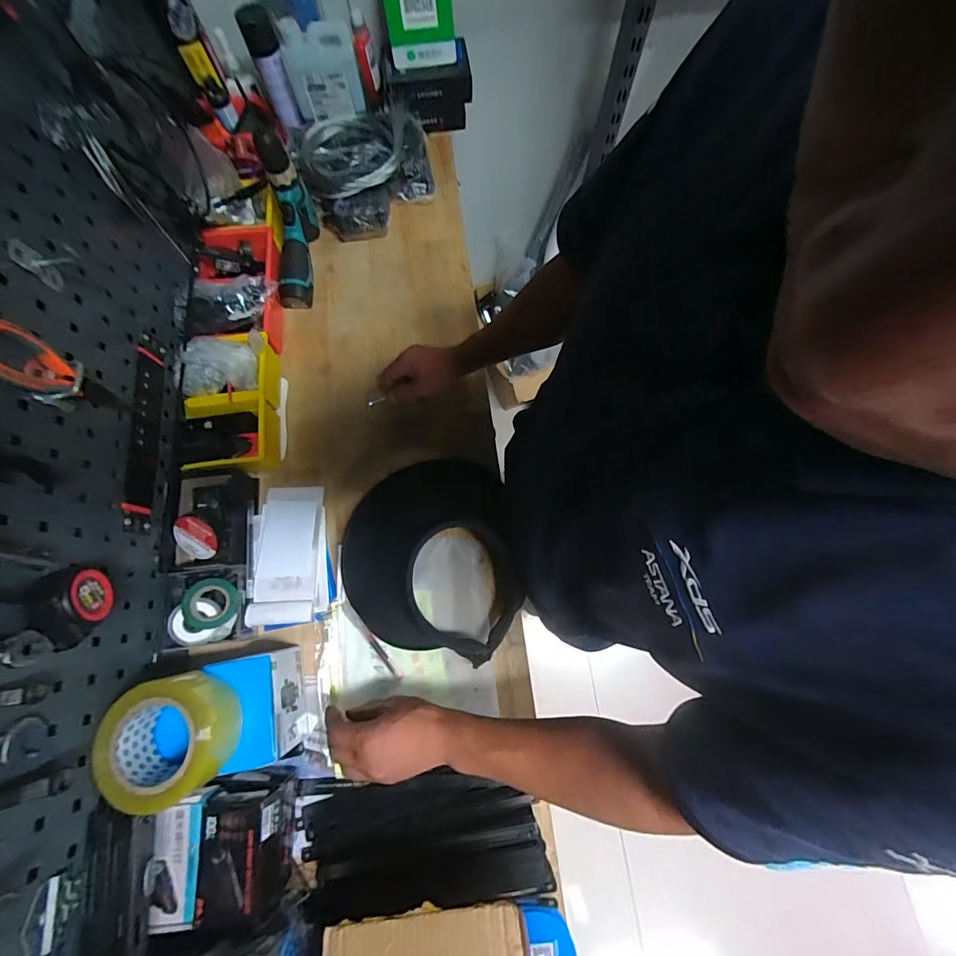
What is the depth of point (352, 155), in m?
0.745
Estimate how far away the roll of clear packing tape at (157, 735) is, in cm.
45.8
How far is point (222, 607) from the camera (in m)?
0.554
